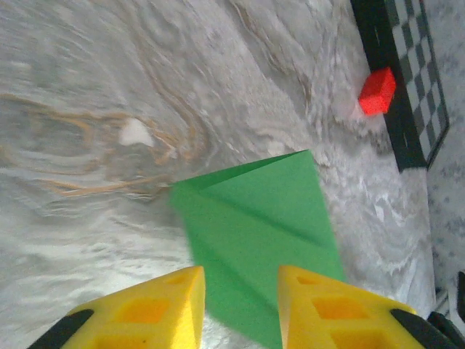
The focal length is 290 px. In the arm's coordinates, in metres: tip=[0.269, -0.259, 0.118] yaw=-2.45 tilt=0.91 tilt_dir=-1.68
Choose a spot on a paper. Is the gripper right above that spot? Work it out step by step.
Paper: at (254, 218)
Going straight down, the gripper lands at: (122, 251)
Error right in the picture ≈ 0.047 m
Error up in the picture ≈ 0.019 m
Picture right, in the arm's axes = (cos(yaw), sin(yaw)) = (cos(-2.45), sin(-2.45)) = (-0.770, -0.638)
Picture up, in the arm's axes = (-sin(yaw), cos(yaw)) = (0.638, -0.770)
Move = error right · picture right + error up · picture up = 0.047 · (-0.770, -0.638) + 0.019 · (0.638, -0.770) = (-0.024, -0.045) m
Target = tip + move = (0.269, -0.259) + (-0.024, -0.045) = (0.245, -0.304) m
Length of the move = √((-0.024)² + (-0.045)²) = 0.051 m
Lined up (within 0.02 m)? 0.051 ≥ 0.02, so no
